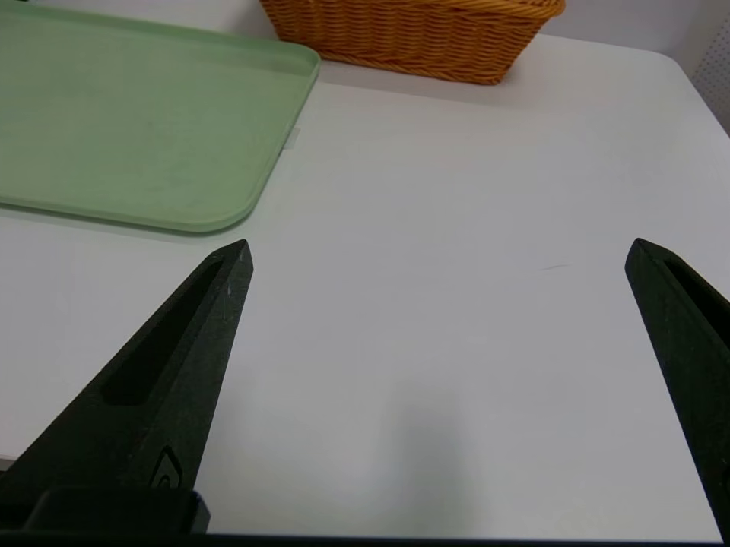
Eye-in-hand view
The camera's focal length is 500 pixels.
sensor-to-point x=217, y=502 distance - 0.20 m
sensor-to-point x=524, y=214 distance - 0.35 m
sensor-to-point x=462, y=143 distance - 0.42 m
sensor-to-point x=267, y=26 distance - 0.53 m
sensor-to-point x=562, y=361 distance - 0.26 m
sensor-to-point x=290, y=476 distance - 0.21 m
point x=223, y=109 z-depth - 0.41 m
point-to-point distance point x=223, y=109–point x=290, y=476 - 0.31 m
